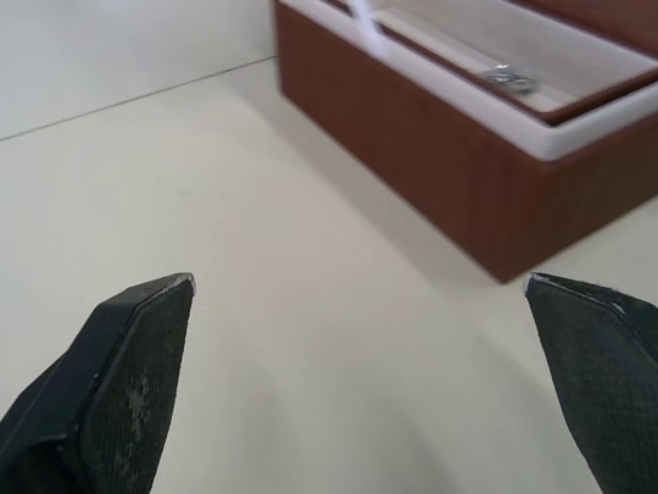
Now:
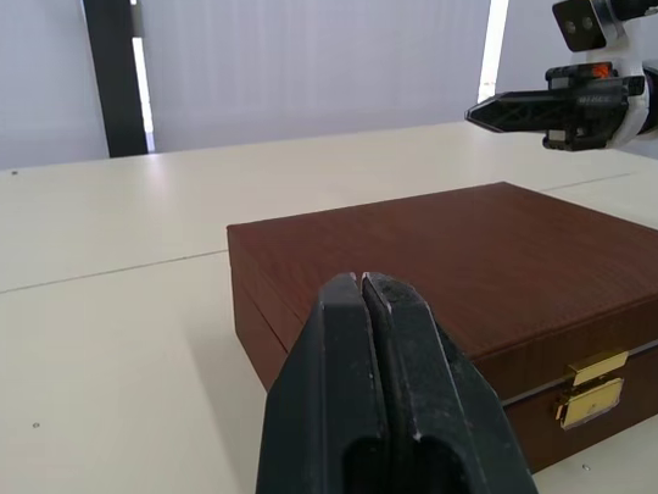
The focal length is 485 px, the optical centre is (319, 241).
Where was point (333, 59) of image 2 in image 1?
out of view
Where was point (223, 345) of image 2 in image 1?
[359, 206]
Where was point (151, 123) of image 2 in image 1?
out of view
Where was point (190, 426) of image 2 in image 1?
[385, 345]
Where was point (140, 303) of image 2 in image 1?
[196, 156]
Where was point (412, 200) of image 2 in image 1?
out of view
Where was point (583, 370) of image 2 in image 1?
out of view
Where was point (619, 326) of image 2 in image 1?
out of view
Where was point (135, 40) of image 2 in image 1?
out of view
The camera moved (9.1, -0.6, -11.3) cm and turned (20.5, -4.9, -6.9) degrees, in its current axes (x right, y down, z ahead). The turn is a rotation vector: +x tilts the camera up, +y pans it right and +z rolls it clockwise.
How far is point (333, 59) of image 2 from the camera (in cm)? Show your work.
Same point in image 1: out of view, so can't triangulate
Depth by eye ≈ 102.1 cm
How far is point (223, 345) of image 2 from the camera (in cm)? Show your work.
Same point in image 1: (359, 206)
Lens distortion: small
Corrected for the turn = (359, 206) rotated by (-20.5, 4.9, 6.9) degrees = (397, 392)
Disparity in x = 397 − 223 = 174 px
Pixels from centre = 397 − 319 = 78 px
Depth = (focal length × move right − pixels from centre × move ahead) ÷ disparity = (485 × 9.1 − 78 × (-11.3)) ÷ 174 = (4413.5 − (-881.4)) ÷ 174 = 5294.9 ÷ 174 = 30.4 cm
